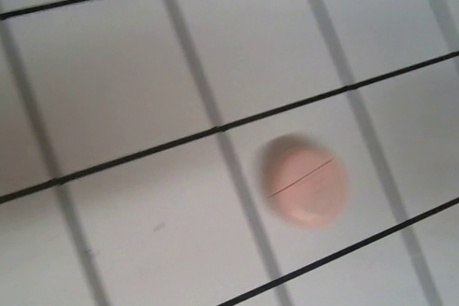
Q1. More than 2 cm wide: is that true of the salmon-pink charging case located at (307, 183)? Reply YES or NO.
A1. YES

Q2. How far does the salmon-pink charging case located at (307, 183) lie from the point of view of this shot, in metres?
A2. 0.214

